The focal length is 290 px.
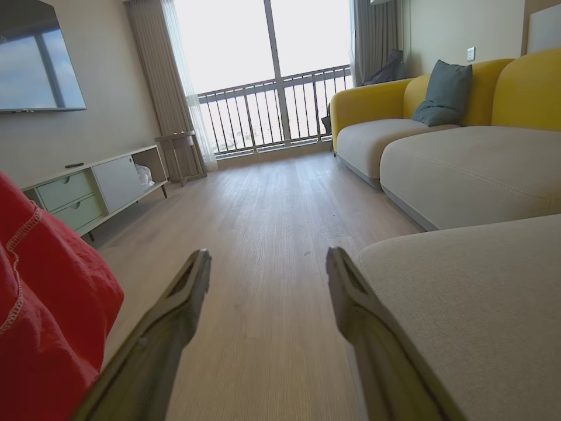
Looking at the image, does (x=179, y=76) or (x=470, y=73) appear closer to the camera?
(x=470, y=73)

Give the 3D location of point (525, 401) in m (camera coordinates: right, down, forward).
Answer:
(0.199, 0.154, 0.233)

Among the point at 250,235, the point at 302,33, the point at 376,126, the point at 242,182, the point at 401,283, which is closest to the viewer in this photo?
the point at 401,283

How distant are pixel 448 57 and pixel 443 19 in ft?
0.95

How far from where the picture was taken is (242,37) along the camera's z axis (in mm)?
3222

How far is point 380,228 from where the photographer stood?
1.38 m

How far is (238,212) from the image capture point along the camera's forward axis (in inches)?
76.40

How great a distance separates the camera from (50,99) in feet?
5.54

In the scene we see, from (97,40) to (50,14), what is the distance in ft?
2.10

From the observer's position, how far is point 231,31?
3201 mm

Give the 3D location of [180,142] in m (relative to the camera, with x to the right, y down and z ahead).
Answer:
(-1.068, -0.724, 3.067)

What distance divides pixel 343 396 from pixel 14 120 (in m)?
2.06

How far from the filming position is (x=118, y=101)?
2.54 meters

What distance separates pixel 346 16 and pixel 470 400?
3687 mm

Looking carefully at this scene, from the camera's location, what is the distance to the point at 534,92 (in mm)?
1249

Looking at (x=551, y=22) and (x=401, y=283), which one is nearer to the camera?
(x=401, y=283)

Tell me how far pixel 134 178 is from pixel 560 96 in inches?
95.76

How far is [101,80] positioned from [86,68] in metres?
0.17

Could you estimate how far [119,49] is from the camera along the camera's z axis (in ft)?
8.81

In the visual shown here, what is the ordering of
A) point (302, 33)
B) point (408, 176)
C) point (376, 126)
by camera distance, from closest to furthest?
point (408, 176) → point (376, 126) → point (302, 33)

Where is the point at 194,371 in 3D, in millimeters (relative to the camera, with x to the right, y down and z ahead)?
(-228, 430, 764)

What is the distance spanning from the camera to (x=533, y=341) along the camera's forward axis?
278 mm

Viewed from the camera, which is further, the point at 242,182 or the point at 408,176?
the point at 242,182
